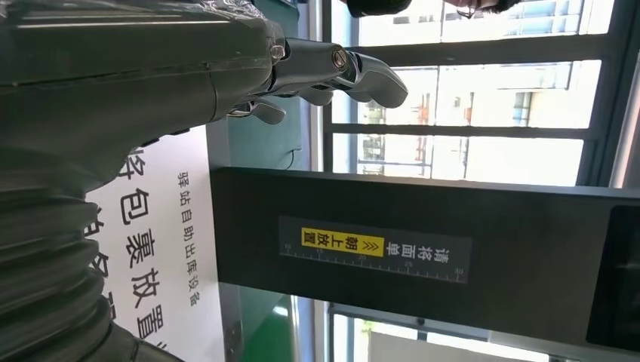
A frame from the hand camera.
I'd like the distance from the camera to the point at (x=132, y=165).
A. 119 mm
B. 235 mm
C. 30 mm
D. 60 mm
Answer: B.
